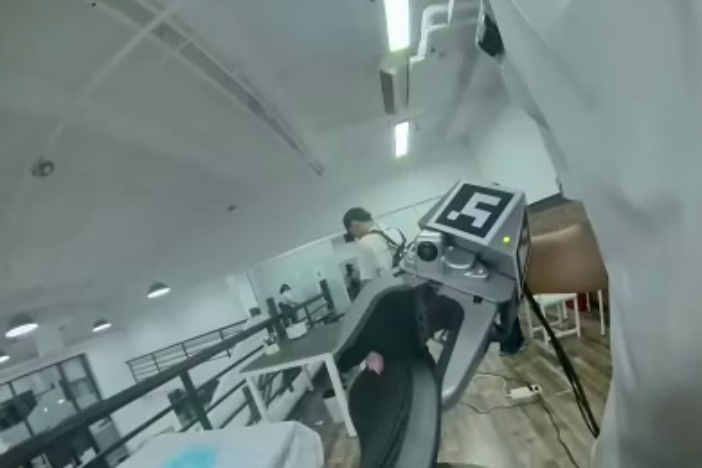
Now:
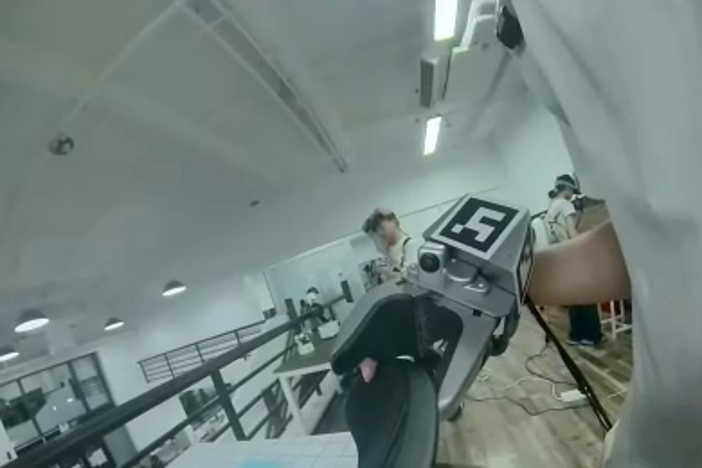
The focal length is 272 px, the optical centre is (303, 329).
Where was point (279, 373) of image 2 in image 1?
[248, 372]
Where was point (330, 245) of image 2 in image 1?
[311, 245]
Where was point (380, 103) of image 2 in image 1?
[350, 109]
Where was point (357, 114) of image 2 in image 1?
[328, 120]
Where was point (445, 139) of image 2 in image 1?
[416, 141]
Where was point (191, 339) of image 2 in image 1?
[177, 338]
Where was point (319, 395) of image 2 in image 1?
[291, 392]
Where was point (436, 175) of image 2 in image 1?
[411, 175]
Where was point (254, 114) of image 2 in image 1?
[226, 125]
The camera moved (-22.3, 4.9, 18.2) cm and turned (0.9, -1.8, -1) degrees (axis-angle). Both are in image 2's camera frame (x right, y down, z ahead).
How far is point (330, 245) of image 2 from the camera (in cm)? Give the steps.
Same point in image 1: (311, 245)
Lens distortion: small
Corrected for the turn = (311, 245) rotated by (-0.9, 1.8, 1) degrees = (321, 250)
Parallax in x = 321 − 330 = -9 px, too small to triangulate
Depth ≈ 502.7 cm
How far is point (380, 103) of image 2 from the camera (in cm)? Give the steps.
Same point in image 1: (350, 109)
Lens distortion: too large to triangulate
Depth ≈ 284.3 cm
